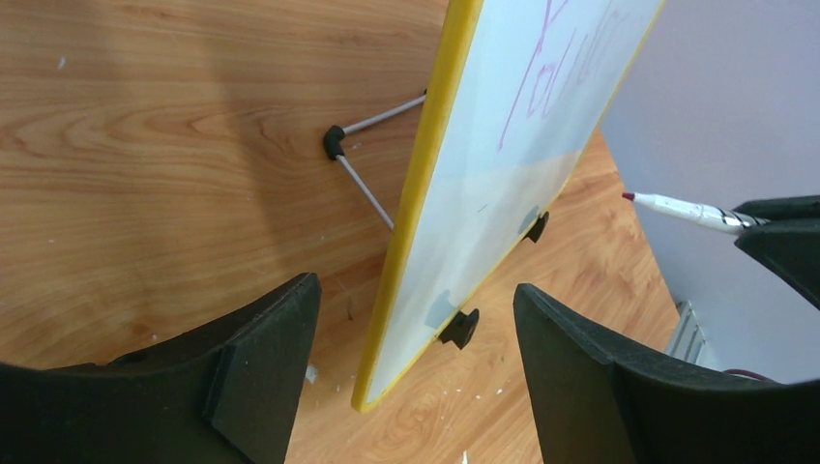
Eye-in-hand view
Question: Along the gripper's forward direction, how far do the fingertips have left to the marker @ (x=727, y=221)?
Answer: Around 4.4 cm forward.

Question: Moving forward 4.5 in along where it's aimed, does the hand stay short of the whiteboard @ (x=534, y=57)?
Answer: No

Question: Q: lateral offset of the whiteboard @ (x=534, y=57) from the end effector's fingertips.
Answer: Approximately 3.9 cm to the right.

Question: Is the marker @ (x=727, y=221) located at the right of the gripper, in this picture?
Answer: Yes

